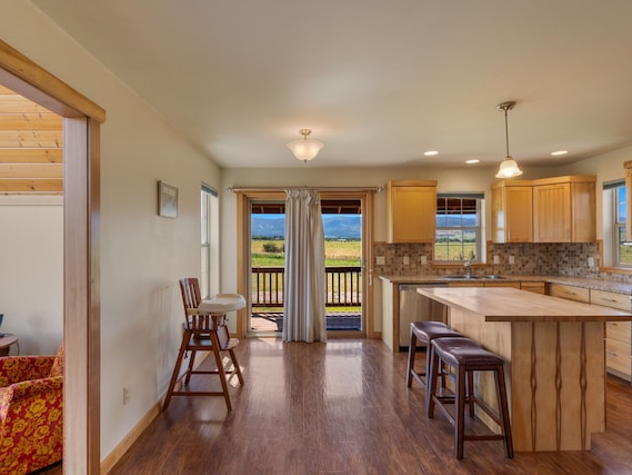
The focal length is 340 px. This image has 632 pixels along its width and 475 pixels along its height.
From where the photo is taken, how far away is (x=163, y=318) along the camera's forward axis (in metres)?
2.91

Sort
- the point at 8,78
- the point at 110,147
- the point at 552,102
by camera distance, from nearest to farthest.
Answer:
the point at 8,78, the point at 110,147, the point at 552,102

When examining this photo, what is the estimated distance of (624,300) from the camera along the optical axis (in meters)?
3.35

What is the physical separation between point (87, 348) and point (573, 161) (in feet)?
19.1

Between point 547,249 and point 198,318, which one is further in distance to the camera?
point 547,249

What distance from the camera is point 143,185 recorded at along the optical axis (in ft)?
8.29

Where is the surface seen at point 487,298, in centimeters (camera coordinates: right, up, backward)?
(135, -48, -274)

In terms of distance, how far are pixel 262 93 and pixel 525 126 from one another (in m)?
2.47

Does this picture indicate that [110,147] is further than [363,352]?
No

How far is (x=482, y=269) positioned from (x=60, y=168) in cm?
511

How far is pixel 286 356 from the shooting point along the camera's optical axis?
13.5 ft

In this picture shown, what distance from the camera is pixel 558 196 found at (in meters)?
4.48

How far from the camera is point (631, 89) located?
2.49 metres

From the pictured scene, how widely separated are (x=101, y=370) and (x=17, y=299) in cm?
170

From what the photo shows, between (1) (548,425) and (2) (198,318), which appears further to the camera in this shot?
(2) (198,318)

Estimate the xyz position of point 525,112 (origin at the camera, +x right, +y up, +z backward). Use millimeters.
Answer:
(1753, 1040, -2902)

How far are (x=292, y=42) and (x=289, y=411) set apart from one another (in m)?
2.63

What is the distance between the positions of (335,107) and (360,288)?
2.98 meters

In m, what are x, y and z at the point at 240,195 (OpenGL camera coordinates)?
(-1.08, 0.60, -4.88)

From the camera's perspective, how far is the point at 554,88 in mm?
2447

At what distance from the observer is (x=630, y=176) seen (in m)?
3.63

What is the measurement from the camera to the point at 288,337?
473 centimetres

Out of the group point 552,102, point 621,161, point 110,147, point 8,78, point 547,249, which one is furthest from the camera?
point 547,249
